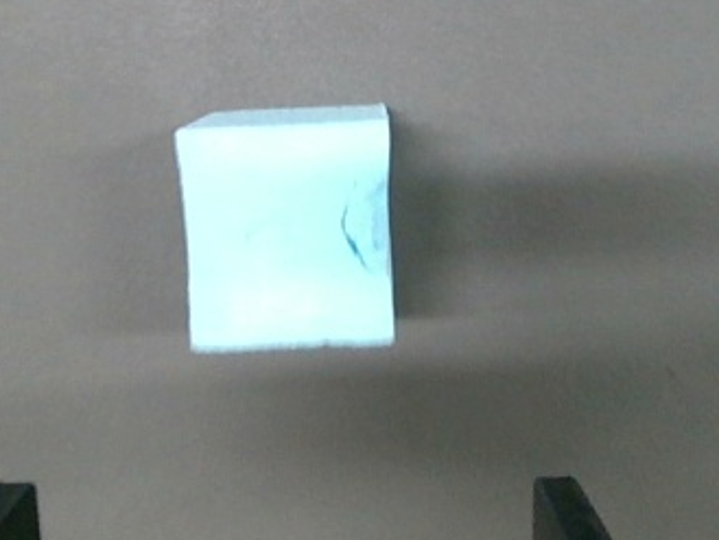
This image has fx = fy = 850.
Please tell me the depth of the blue block near <289, 228> as seen from the camera. Roughly is fine.
~9 inches.
How far off is the point at <470, 90> from whoever took this picture? Roughly is fine.
~11 inches.
At what distance from the camera does the point at <195, 154> appear? Roughly is fine.
~9 inches.
Guess how far the point at <307, 88> is from the lens. Roughly is fine.
~11 inches.
Is the point at <20, 1> in excess of 20 inches from the lens?
No.
